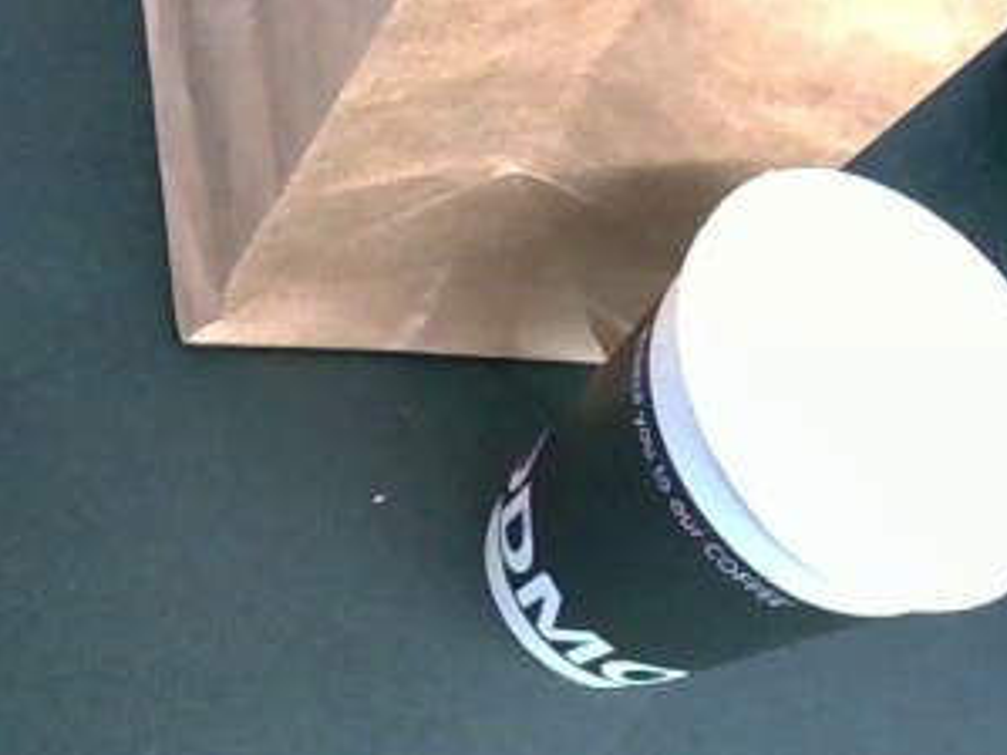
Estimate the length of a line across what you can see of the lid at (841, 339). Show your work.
Actual size ≈ 8.7 cm
Opposite edges: (744, 186), (1002, 592)
Size in pixels = √((1002 - 744)² + (592 - 186)²) = 481 px
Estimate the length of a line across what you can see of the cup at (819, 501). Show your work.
Actual size ≈ 7.7 cm
Opposite edges: (621, 348), (957, 608)
Size in pixels = √((957 - 621)² + (608 - 348)²) = 425 px
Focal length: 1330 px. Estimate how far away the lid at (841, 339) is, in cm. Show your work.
Distance from the camera = focal length · actual size / size in pixels = 1330 · 8.7 / 481 = 24.1 cm
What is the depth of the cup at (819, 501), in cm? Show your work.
Distance from the camera = focal length · actual size / size in pixels = 1330 · 7.7 / 425 = 24.1 cm
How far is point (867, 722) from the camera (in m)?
0.355
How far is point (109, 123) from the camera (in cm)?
32.1
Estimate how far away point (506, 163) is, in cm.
28.6
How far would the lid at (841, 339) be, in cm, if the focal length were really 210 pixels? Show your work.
Distance from the camera = focal length · actual size / size in pixels = 210 · 8.7 / 481 = 3.8 cm
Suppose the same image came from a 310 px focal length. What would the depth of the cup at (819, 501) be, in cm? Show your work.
Distance from the camera = focal length · actual size / size in pixels = 310 · 7.7 / 425 = 5.6 cm
